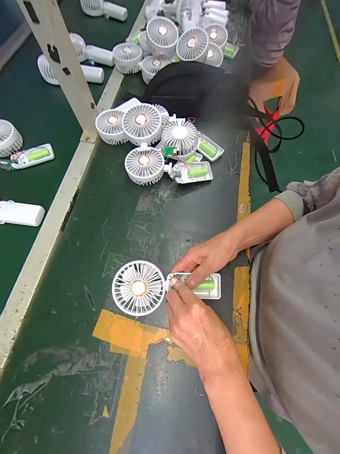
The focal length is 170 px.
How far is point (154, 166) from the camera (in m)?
0.383
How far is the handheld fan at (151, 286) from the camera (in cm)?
30.2
